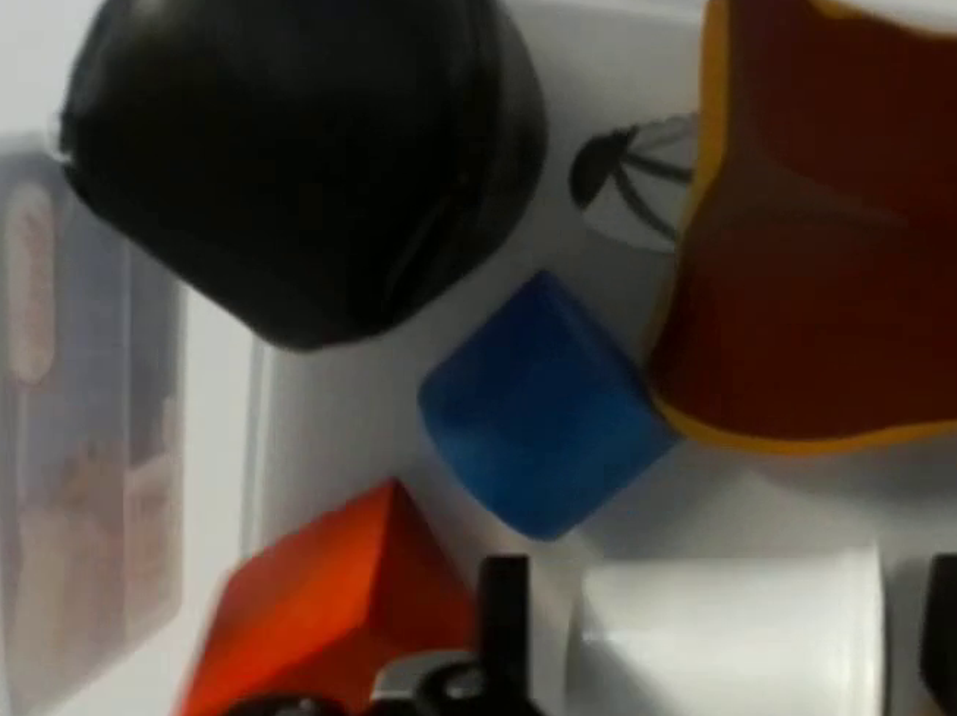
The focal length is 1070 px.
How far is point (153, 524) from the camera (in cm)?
17.9
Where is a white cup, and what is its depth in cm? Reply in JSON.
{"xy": [726, 649], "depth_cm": 15.2}
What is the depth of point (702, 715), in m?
0.15
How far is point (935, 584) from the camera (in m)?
0.16
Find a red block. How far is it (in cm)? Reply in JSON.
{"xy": [348, 598], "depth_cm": 16.7}
